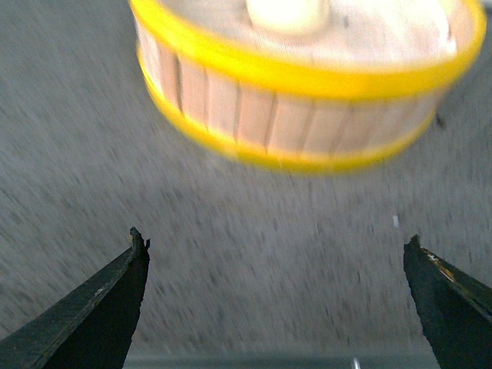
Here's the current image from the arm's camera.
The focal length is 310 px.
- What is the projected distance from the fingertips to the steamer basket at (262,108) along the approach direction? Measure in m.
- roughly 0.070 metres
